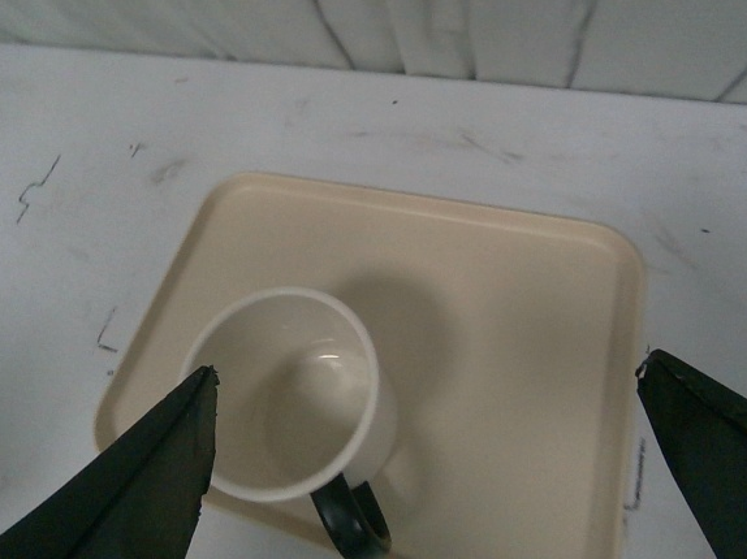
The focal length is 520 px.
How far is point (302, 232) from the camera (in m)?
0.368
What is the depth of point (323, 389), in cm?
30.9
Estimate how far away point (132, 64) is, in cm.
50.6
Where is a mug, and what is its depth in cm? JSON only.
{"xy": [305, 397], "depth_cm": 30.8}
